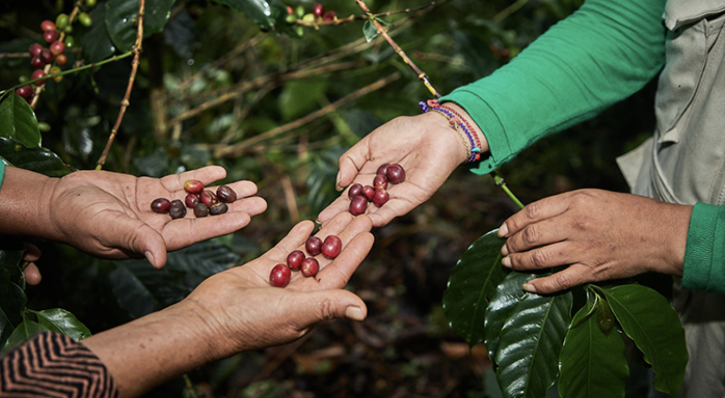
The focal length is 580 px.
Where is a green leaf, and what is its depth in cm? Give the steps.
Pixel: (473, 286)
Endpoints: (460, 336), (491, 231)
Span in pixels = √((491 − 460)² + (336 − 231)²) = 109 px
Real span ≈ 8.7 cm
Depth = focal length × real span ÷ span in pixels = 580 × 8.7 ÷ 109 = 46.3 cm
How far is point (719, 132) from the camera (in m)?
0.430
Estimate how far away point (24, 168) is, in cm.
44.8
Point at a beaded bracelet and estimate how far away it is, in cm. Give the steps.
Pixel: (455, 124)
Endpoints: (430, 100), (480, 159)
Span in pixels = √((480 − 430)² + (159 − 100)²) = 77 px
Real span ≈ 6.7 cm
Depth = focal length × real span ÷ span in pixels = 580 × 6.7 ÷ 77 = 50.5 cm
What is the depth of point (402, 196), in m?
0.492
